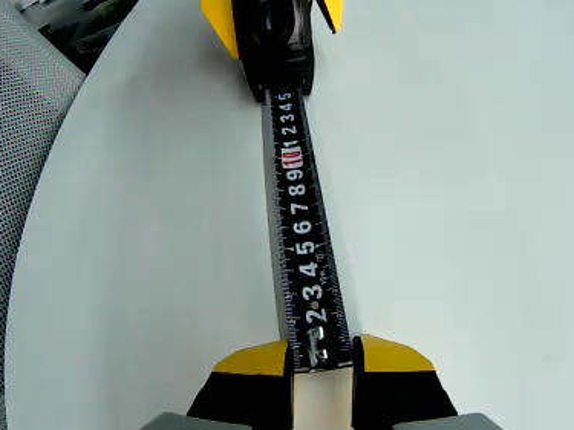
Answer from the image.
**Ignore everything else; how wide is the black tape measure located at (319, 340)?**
approximately 0.9 in

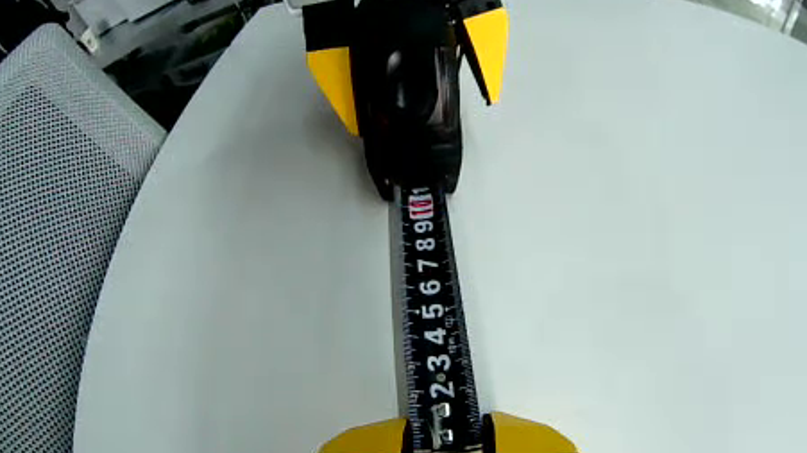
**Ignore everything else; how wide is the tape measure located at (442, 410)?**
approximately 0.9 in

